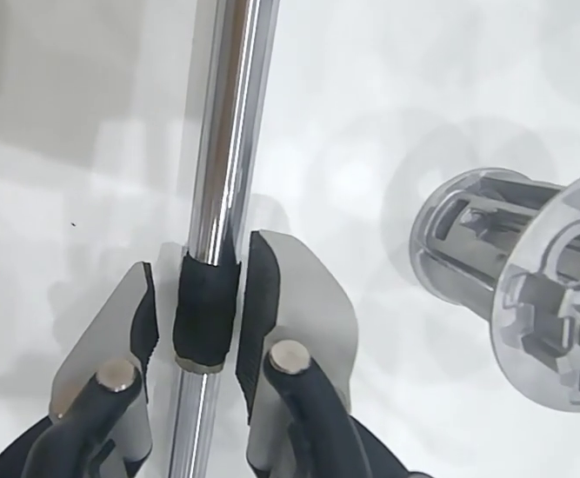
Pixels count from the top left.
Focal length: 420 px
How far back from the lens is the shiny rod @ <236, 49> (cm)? I'd say 12.1 centimetres.
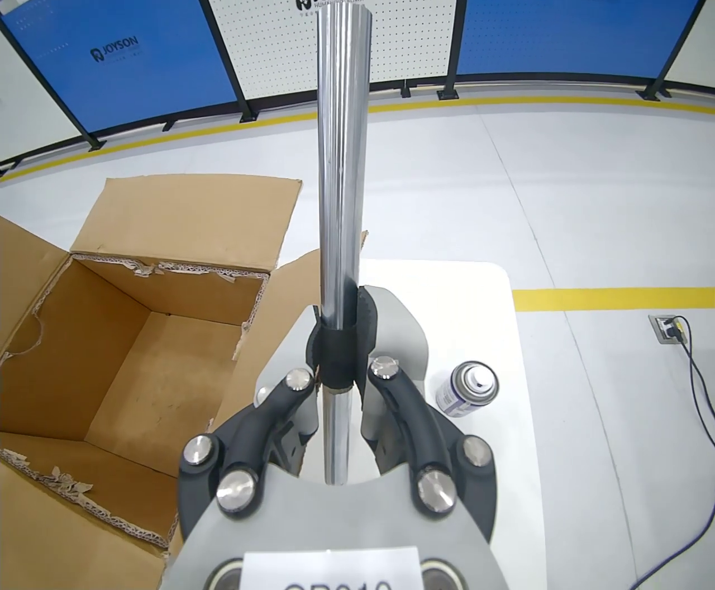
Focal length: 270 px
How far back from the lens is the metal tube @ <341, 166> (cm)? I'd say 9.1 centimetres.
